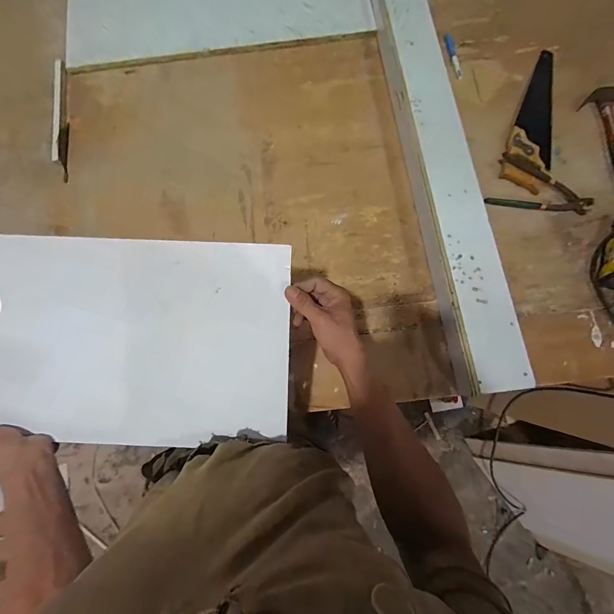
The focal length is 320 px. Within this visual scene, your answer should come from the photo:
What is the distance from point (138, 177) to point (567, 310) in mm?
1003

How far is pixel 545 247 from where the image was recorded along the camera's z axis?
0.677 meters

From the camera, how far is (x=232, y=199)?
28.39 inches

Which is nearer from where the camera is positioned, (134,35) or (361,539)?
(361,539)

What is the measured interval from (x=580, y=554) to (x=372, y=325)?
1.408 m

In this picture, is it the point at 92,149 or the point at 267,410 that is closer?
the point at 267,410

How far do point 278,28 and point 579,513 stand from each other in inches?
76.37

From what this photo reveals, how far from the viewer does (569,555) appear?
1.283 meters

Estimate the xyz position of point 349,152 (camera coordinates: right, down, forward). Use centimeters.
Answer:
(10.1, -36.7, 75.5)

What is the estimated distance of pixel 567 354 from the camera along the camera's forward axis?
66.1 centimetres

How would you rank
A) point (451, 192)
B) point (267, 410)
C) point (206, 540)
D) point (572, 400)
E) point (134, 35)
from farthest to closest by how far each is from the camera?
point (572, 400), point (134, 35), point (451, 192), point (267, 410), point (206, 540)

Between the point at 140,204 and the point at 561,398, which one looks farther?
the point at 561,398

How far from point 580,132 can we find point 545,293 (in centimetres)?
44.4

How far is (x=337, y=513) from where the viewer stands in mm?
287

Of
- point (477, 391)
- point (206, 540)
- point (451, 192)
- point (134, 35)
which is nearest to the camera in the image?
point (206, 540)

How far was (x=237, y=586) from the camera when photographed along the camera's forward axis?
18.5 centimetres

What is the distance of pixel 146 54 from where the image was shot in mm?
816

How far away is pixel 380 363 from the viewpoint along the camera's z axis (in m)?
0.640

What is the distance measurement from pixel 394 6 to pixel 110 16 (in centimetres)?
72.0

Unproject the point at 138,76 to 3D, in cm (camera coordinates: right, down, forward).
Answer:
(-42.2, -57.9, 79.5)

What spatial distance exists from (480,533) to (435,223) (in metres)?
1.322

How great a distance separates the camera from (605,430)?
990mm

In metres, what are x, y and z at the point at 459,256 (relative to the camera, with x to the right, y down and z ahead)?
(0.320, -0.107, 0.667)
